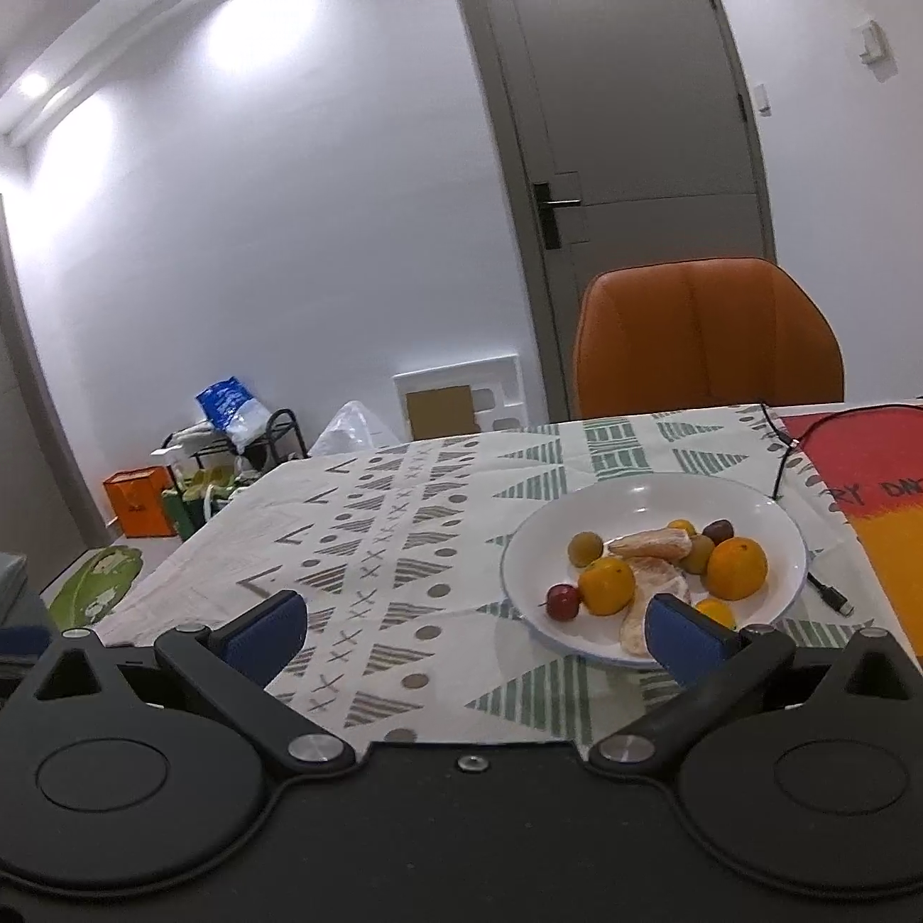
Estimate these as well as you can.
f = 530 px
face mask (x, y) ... Not in the image
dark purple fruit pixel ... x=718, y=531
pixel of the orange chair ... x=707, y=334
